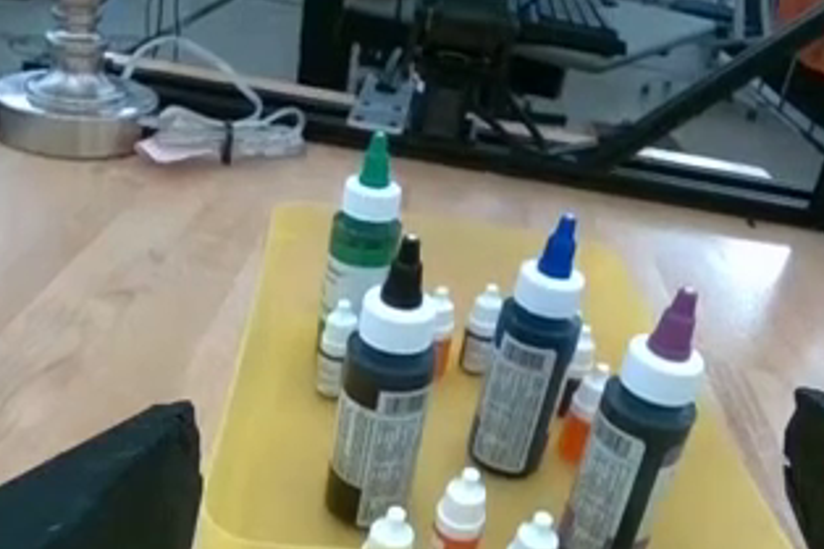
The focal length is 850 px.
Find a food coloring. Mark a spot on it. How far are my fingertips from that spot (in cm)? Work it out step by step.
Where the fingertips would meet: at (486, 418), depth: about 11.0 cm
Food coloring: at (510, 379), depth: about 35.7 cm
Forward = object depth - fingertip depth = 35.7 - 11.0 = 24.7 cm
Right of the fingertips: about 3.3 cm
Down from the fingertips: about 2.7 cm
Straight-line distance = sqrt(forward^2 + right^2 + down^2) = sqrt(24.7^2 + 3.3^2 + 2.7^2) = 25.1 cm
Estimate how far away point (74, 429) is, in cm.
36.3
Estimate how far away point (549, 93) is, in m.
1.037
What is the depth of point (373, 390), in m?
0.302
